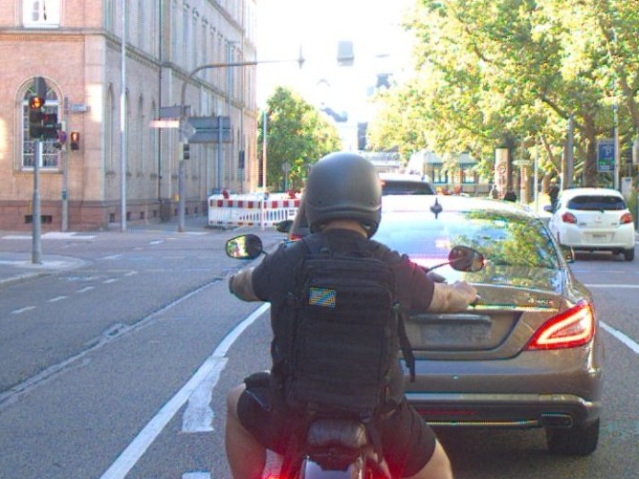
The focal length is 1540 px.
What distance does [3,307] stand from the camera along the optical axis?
20.5 meters

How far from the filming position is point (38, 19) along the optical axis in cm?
4920

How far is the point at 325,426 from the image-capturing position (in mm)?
4768

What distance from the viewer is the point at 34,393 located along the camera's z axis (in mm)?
11992

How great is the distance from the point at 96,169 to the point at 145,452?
4012 cm

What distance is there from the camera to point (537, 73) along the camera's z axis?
2811 inches

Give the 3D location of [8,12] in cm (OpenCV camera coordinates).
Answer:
(-969, -674, 4865)

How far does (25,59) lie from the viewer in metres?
48.6

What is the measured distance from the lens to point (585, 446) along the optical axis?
8671 mm

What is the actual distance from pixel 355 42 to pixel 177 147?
46.1 feet

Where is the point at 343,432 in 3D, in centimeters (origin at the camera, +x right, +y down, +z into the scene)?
(7, 55, 461)

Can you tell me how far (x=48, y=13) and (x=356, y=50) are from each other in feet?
33.3

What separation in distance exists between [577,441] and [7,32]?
41954 millimetres

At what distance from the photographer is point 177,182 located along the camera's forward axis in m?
63.0

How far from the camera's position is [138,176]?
55594mm

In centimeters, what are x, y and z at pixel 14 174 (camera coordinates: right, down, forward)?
(-945, -196, 4876)
